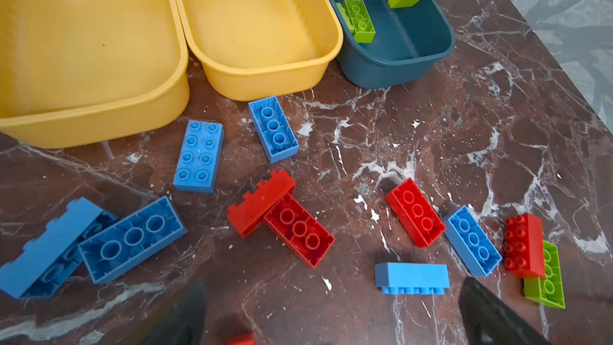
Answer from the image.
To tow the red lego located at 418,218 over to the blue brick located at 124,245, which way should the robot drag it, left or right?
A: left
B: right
A
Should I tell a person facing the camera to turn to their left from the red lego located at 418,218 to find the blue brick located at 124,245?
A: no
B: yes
A
